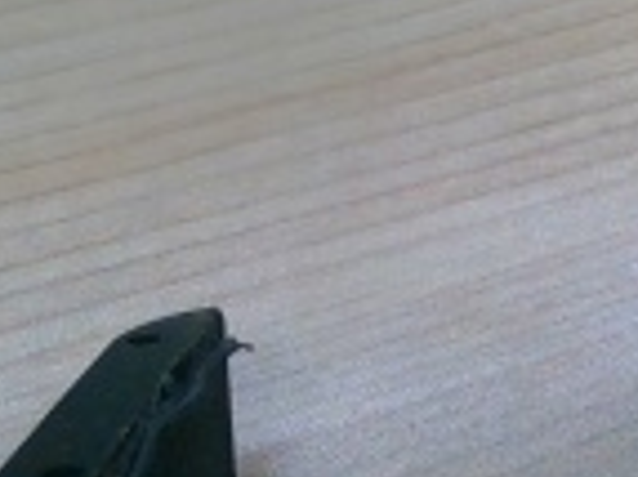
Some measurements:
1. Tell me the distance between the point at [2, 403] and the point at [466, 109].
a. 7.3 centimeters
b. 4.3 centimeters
a
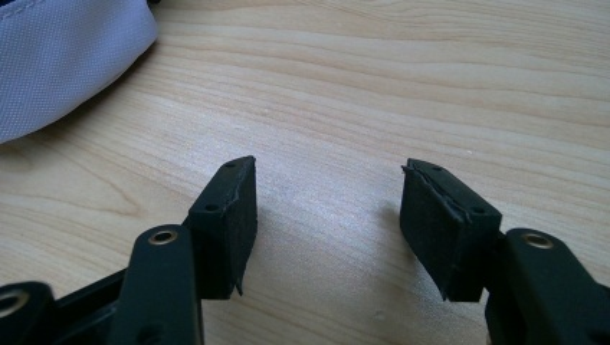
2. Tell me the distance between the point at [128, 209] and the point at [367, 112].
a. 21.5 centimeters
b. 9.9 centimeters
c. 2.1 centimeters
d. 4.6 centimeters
b
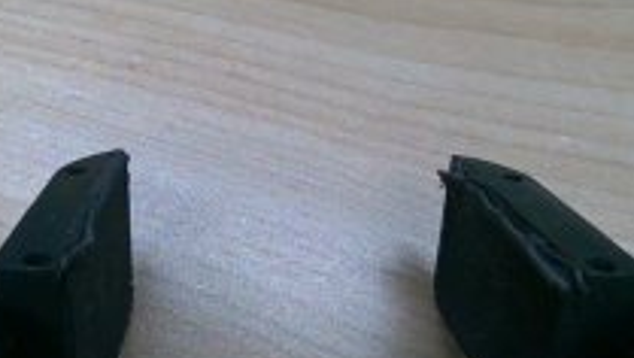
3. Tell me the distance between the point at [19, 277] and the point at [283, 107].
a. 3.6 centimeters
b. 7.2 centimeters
b
